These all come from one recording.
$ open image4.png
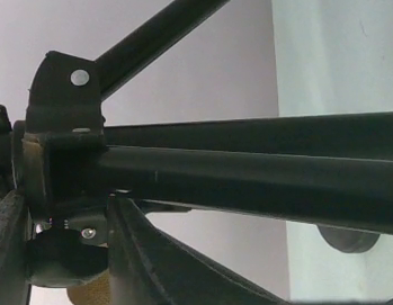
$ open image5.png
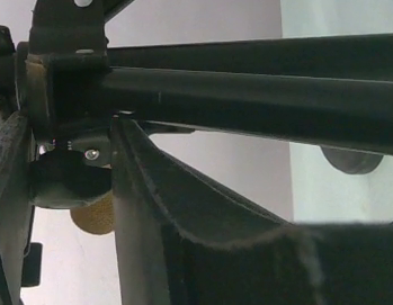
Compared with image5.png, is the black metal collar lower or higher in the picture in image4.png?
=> Lower
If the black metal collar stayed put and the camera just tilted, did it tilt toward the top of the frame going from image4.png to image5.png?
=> No
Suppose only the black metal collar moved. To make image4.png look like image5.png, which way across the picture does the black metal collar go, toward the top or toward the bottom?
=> Toward the top
